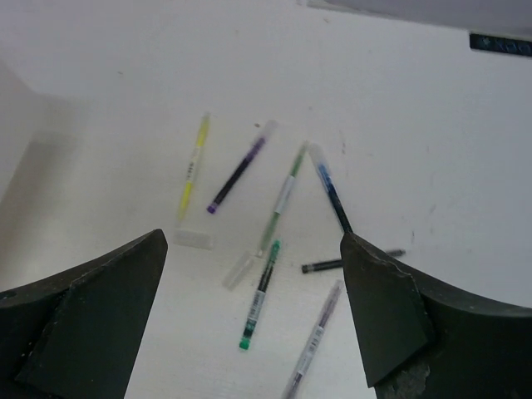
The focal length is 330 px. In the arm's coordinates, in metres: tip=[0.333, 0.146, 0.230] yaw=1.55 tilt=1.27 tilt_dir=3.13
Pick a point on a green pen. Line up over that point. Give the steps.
Green pen: at (259, 297)
Going straight down, the gripper lands at: (265, 294)
Gap right in the picture ≈ -0.006 m
Gap up in the picture ≈ -0.002 m
Picture right, in the arm's axes = (cos(yaw), sin(yaw)) = (cos(1.55), sin(1.55)) = (0.021, 1.000)
Picture up, in the arm's axes = (-sin(yaw), cos(yaw)) = (-1.000, 0.021)
Move = gap right * picture right + gap up * picture up = -0.006 * (0.021, 1.000) + (-0.002) * (-1.000, 0.021) = (0.002, -0.006) m
New position = tip + move = (0.333, 0.146) + (0.002, -0.006) = (0.335, 0.140) m
Distance to move = sqrt(0.002^2 + (-0.006)^2) = 0.006 m
Already lined up (within 0.02 m)? 0.006 < 0.02, so yes
